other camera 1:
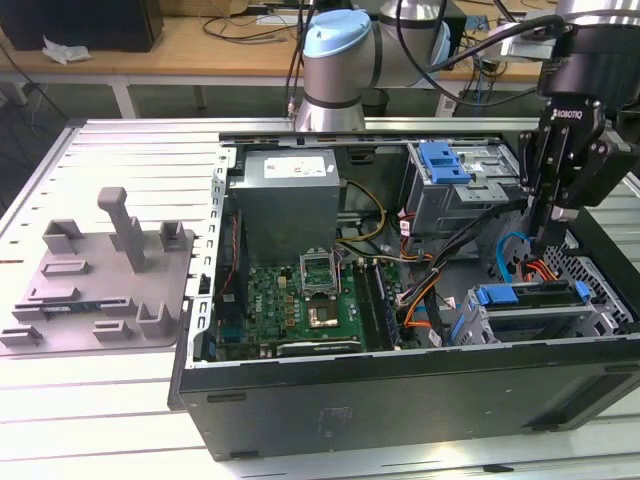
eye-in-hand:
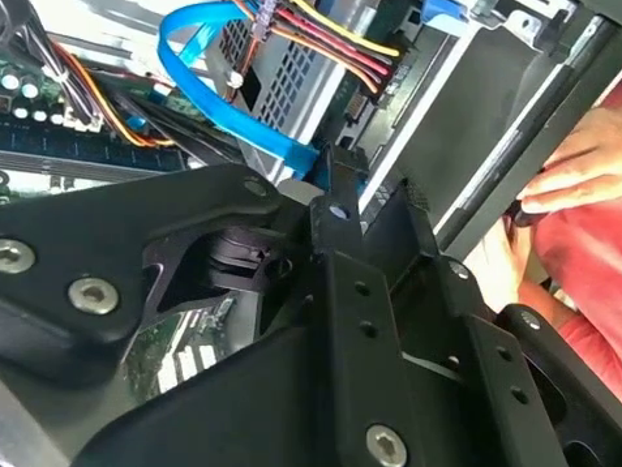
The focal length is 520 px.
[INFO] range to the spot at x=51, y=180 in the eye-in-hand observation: 13.0 inches
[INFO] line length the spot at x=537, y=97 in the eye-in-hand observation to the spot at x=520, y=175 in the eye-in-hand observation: 1.5 inches
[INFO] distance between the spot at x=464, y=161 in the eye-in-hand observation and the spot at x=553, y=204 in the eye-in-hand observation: 10.9 inches
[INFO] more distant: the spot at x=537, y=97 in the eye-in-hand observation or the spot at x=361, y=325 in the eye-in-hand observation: the spot at x=537, y=97 in the eye-in-hand observation
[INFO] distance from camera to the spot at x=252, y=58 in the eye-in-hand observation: 10.0 inches
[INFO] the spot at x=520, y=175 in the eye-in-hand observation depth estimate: 8.9 inches
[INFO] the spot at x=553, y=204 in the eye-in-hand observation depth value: 18.6 inches
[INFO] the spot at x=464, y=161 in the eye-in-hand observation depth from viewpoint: 9.6 inches
